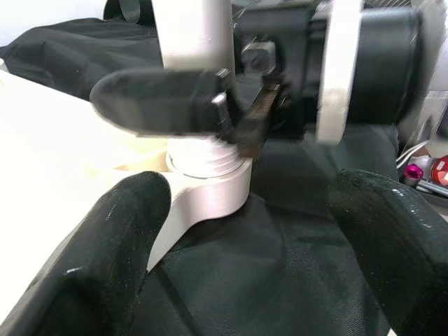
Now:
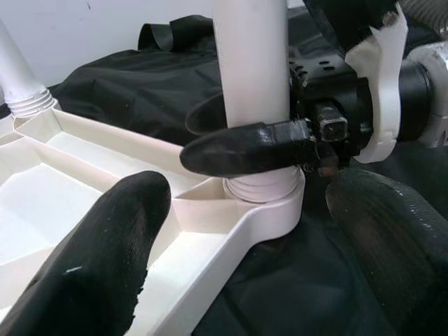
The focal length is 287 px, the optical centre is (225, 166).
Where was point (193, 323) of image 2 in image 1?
hidden
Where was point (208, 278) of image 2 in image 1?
hidden
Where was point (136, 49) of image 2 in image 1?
[101, 18]
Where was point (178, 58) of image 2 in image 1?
[143, 29]
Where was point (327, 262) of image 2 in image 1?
[264, 241]
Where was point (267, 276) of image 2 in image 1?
[202, 253]
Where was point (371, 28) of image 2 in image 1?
out of view
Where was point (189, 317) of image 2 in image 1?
hidden
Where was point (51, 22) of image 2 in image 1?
out of view
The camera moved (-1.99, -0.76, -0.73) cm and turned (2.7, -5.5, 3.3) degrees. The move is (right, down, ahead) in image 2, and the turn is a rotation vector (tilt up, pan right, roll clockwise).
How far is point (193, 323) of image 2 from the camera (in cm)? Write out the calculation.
In image 1: hidden, so can't triangulate
Depth by eye ≈ 15.7 cm
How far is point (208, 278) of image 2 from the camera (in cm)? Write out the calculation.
In image 1: hidden, so can't triangulate
Depth by eye ≈ 15.9 cm
